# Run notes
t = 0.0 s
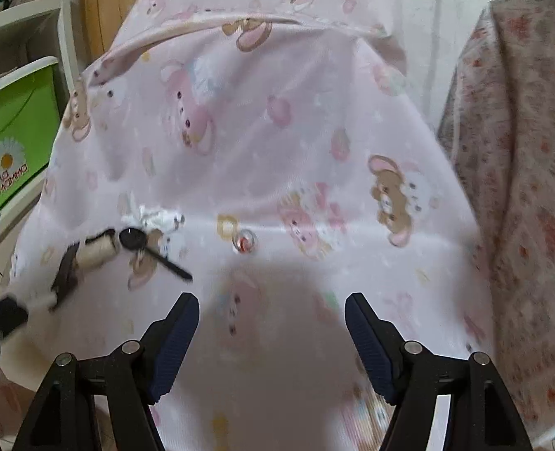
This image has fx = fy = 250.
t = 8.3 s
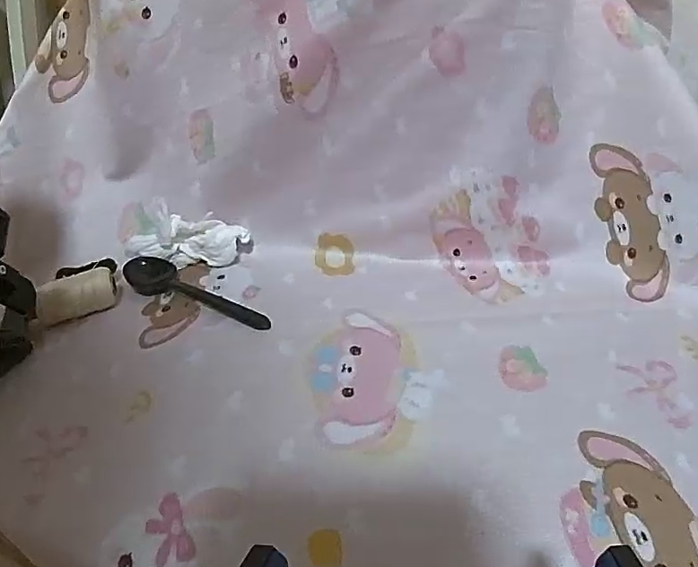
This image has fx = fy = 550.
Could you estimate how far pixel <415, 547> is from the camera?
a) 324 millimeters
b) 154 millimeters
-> b)
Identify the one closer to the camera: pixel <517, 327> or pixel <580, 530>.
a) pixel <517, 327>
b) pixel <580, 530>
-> b)
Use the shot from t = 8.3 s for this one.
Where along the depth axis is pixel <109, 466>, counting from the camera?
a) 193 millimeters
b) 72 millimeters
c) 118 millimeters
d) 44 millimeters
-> a)
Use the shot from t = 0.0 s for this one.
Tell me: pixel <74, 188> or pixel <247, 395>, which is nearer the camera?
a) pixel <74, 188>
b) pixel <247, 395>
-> b)
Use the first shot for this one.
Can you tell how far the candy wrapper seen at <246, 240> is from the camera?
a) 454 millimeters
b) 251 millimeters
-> b)
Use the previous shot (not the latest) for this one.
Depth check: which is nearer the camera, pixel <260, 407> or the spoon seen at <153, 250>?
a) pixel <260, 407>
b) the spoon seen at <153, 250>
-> a)
